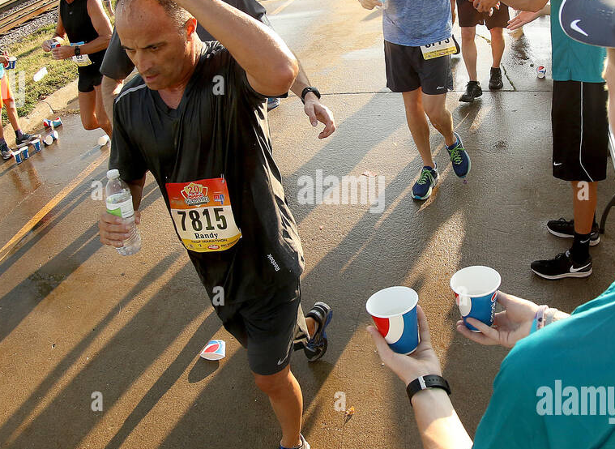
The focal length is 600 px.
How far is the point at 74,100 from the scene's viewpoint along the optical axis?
33.5 feet

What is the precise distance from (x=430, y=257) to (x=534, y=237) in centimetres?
90

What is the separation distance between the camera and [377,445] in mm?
3471

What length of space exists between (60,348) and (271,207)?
2782 mm

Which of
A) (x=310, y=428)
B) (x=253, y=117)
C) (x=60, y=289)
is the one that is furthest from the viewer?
(x=60, y=289)

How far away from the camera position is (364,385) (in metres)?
3.90

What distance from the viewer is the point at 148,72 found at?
8.67 feet

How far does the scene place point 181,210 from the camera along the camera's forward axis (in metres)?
2.85

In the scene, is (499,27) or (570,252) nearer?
(570,252)

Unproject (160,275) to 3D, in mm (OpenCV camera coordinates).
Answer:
(-1316, 464, 5424)

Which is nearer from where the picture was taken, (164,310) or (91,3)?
(164,310)

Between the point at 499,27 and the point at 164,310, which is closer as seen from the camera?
the point at 164,310

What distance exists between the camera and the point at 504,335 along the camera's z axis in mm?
1873

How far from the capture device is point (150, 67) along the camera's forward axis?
8.61ft

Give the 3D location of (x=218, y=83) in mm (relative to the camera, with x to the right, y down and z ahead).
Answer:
(-398, -632, 2712)

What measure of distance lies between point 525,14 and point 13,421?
4676 mm

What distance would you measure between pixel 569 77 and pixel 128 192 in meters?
3.11

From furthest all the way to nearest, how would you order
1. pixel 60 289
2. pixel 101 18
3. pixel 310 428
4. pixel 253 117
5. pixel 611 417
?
pixel 101 18 → pixel 60 289 → pixel 310 428 → pixel 253 117 → pixel 611 417

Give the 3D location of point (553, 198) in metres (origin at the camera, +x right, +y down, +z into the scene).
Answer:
(2.29, -0.24, 5.42)

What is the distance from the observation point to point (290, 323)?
3086mm

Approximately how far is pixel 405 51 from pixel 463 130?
178 cm

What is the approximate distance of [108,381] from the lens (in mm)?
4369

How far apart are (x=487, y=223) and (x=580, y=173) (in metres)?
1.11
